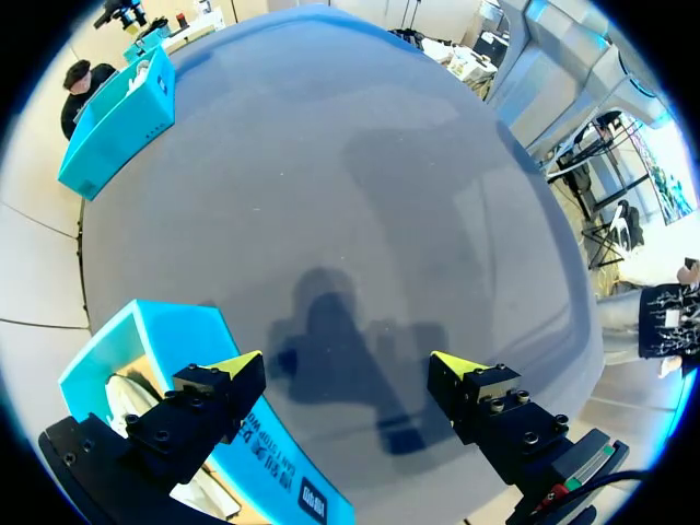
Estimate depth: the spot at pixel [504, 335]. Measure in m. 0.271 m
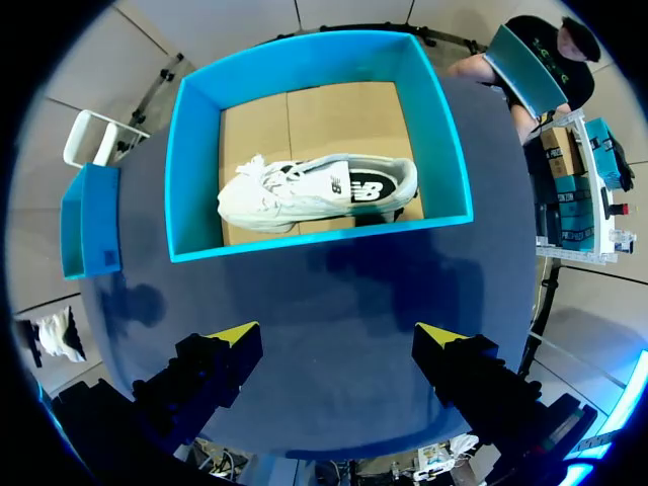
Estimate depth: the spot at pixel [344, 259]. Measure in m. 0.350 m
